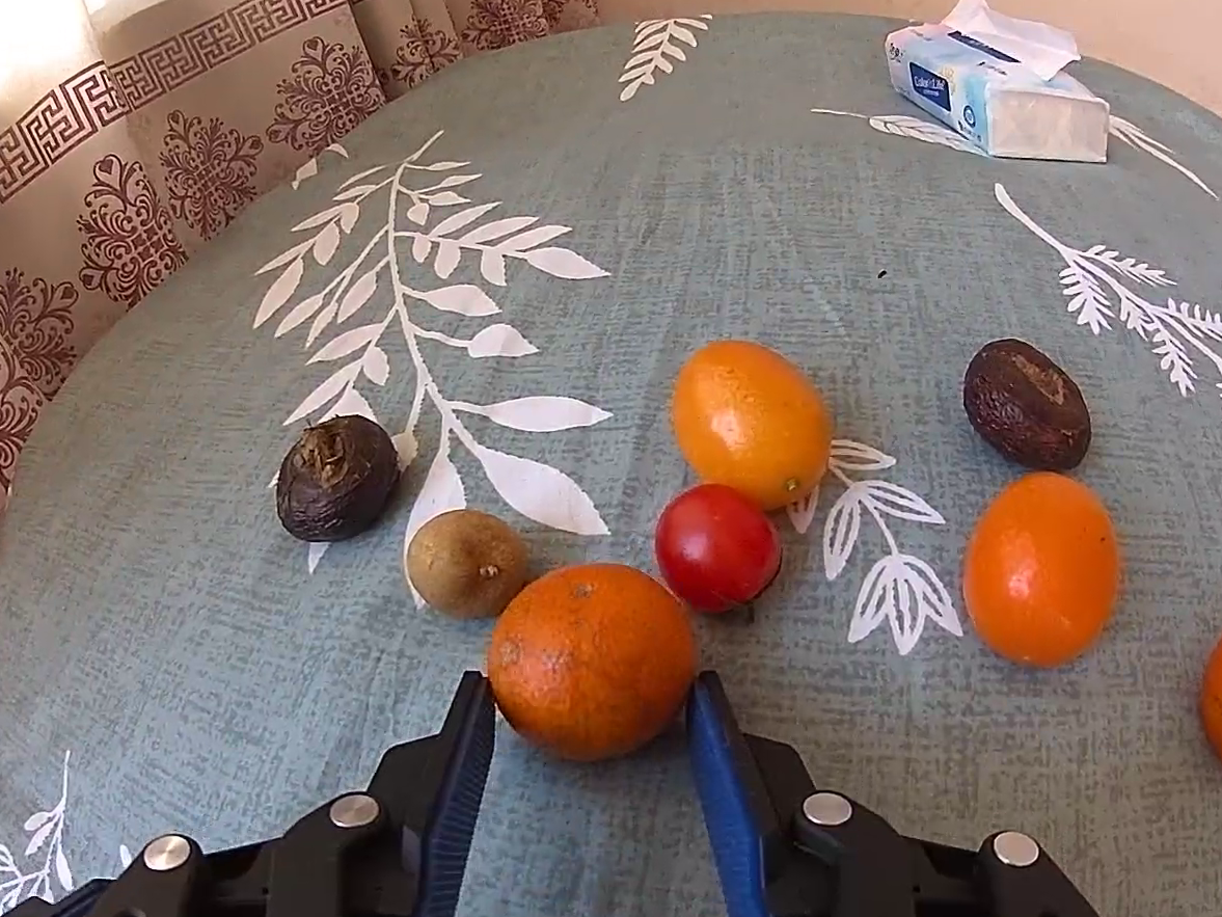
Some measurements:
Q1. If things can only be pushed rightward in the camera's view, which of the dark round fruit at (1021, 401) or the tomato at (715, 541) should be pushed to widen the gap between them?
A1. the dark round fruit

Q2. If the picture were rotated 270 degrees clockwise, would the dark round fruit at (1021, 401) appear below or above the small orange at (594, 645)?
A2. above

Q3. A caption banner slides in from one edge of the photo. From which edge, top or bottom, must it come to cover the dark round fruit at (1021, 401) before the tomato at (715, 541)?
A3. top

